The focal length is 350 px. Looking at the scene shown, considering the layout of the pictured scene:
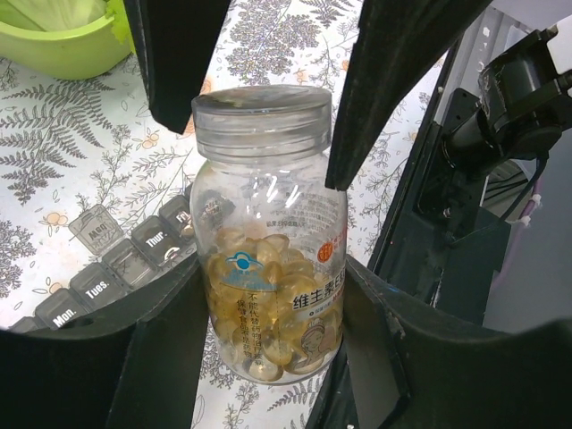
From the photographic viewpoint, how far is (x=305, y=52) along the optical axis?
1.385 ft

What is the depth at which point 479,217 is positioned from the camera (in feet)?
1.285

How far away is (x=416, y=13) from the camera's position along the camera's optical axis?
65 mm

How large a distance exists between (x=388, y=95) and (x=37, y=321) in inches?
11.08

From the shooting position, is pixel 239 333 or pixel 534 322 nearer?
pixel 239 333

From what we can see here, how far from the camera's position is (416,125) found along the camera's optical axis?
0.420 m

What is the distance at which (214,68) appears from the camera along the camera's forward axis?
0.385 metres

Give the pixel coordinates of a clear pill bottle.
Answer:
(267, 268)

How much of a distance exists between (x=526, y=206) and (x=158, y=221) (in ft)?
1.352

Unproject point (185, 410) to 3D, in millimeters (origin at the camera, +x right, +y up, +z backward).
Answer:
(-28, -58, -105)

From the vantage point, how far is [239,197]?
0.093m

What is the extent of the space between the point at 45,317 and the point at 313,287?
0.238 metres

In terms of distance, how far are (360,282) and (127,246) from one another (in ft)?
0.778

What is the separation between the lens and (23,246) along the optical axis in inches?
11.17

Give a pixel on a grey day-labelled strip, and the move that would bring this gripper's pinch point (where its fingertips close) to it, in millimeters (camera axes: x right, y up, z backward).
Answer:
(116,264), offset (-134, -21, -141)

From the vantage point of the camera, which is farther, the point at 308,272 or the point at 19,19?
the point at 19,19

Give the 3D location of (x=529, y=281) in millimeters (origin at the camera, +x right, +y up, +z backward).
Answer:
(275, -70, -380)

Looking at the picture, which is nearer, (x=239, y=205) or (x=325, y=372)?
(x=239, y=205)

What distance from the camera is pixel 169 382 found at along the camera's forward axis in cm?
9.0
